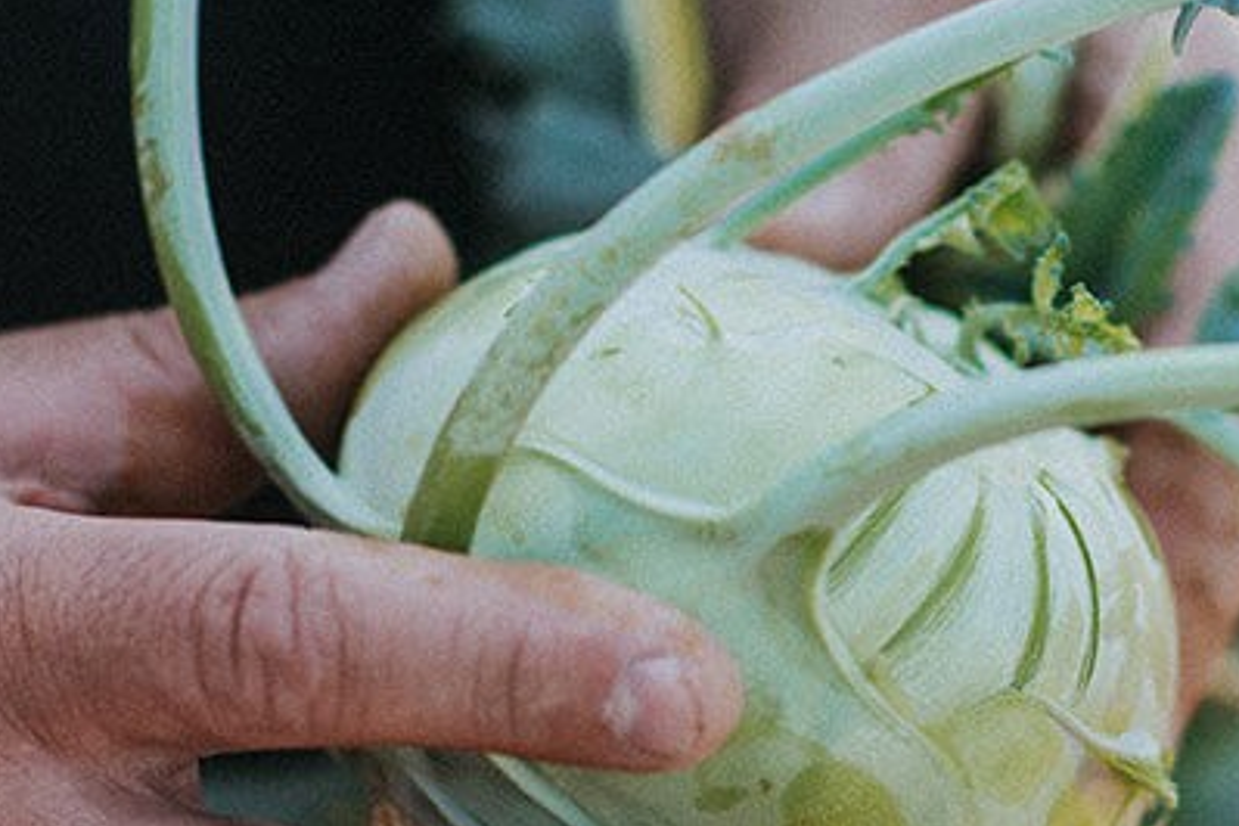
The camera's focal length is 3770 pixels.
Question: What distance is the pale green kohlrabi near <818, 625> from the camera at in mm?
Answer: 315mm.

